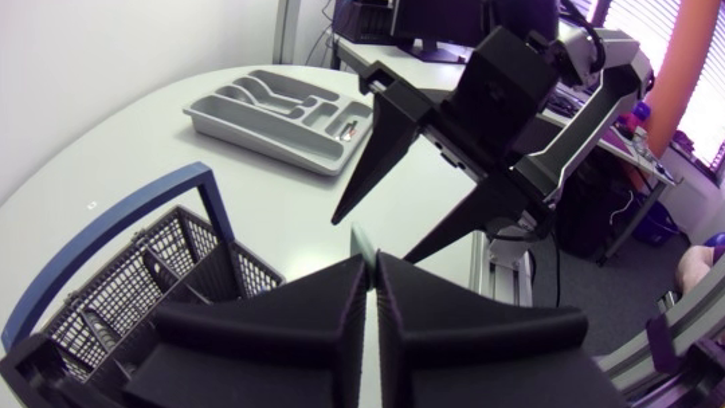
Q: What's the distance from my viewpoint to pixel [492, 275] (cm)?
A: 39.6 centimeters.
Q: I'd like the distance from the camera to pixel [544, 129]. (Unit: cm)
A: Looks like 191.7 centimeters.
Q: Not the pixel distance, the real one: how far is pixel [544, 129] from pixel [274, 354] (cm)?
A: Somewhere around 238.5 centimeters.
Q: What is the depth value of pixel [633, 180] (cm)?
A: Roughly 123.9 centimeters.
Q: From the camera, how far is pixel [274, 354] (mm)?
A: The camera is 38 millimeters from pixel [274, 354].
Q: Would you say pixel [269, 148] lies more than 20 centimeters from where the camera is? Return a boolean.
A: True
